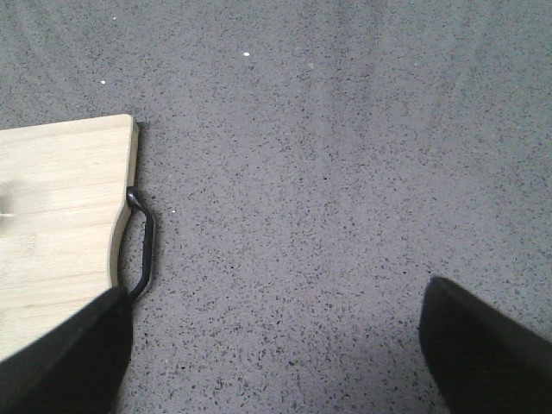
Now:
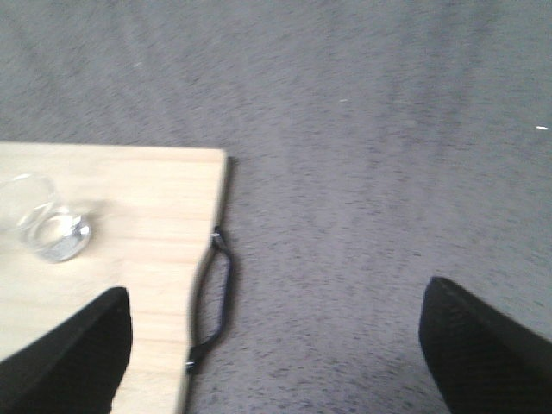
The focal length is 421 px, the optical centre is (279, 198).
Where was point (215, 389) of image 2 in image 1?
[146, 334]
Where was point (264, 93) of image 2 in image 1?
[168, 58]
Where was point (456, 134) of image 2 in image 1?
[354, 68]
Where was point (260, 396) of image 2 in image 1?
[191, 331]
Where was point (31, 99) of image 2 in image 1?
out of view
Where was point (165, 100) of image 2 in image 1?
[68, 79]
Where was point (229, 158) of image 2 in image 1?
[138, 122]
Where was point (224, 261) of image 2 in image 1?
[144, 219]
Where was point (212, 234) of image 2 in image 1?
[126, 193]
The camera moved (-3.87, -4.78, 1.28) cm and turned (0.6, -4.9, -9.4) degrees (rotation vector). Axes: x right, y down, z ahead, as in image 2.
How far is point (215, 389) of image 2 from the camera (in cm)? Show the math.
Same point in image 1: (146, 334)
Lens distortion: small
Corrected for the turn = (146, 334) rotated by (-0.6, 4.9, 9.4) degrees = (164, 315)
Shift in y = 315 − 389 = -74 px
Pixels from centre = 315 − 198 = 117 px
Depth = (focal length × move down − pixels from centre × move ahead) ÷ shift = (421 × (-4.78) − 117 × 1.28) ÷ (-74) = (-2012.38 − 149.76) ÷ (-74) = -2162.14 ÷ (-74) = 29.2 cm
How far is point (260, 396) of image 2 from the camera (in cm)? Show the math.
Same point in image 1: (191, 331)
Lens distortion: small
Corrected for the turn = (191, 331) rotated by (-0.6, 4.9, 9.4) degrees = (207, 321)
Shift in y = 321 − 396 = -75 px
Pixels from centre = 321 − 198 = 123 px
Depth = (focal length × move down − pixels from centre × move ahead) ÷ shift = (421 × (-4.78) − 123 × 1.28) ÷ (-75) = (-2012.38 − 157.44) ÷ (-75) = -2169.82 ÷ (-75) = 28.9 cm
